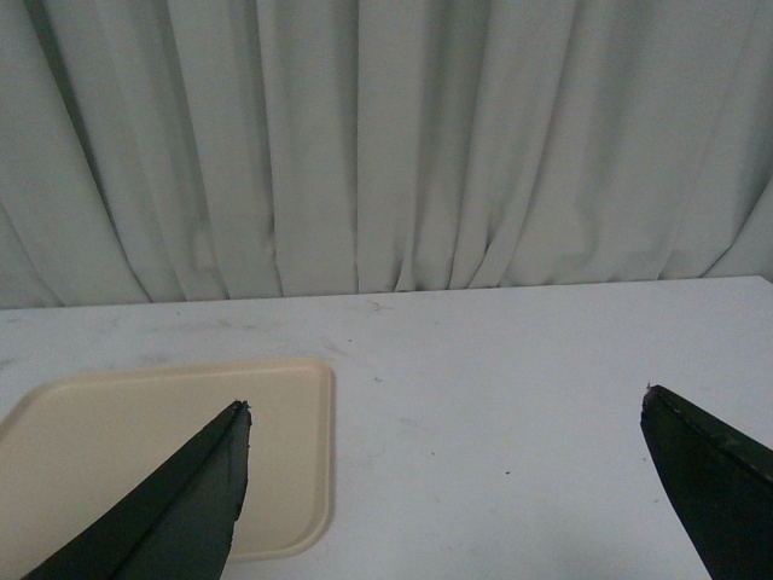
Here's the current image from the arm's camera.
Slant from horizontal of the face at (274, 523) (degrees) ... 2 degrees
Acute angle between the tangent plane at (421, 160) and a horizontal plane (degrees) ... 85 degrees
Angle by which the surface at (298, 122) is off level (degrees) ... 84 degrees
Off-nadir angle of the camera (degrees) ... 59 degrees
